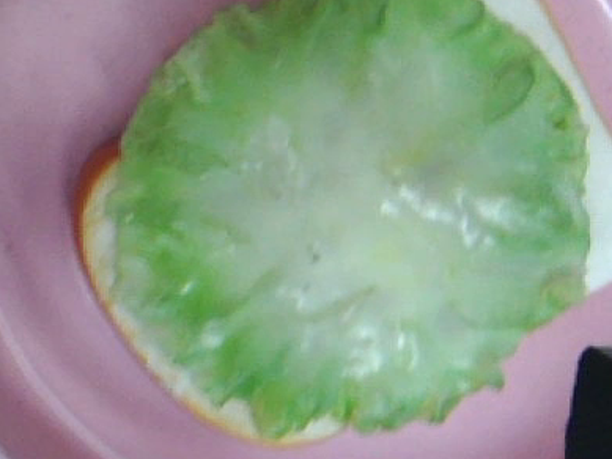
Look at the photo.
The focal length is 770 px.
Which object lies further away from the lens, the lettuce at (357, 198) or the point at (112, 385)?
The point at (112, 385).
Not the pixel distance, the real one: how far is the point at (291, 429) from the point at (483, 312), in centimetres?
Around 5.4 cm.
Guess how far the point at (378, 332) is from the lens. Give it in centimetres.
Around 18.3 cm.
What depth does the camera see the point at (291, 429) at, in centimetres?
Around 19.2 cm.
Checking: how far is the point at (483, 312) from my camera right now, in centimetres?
Around 18.5 cm.
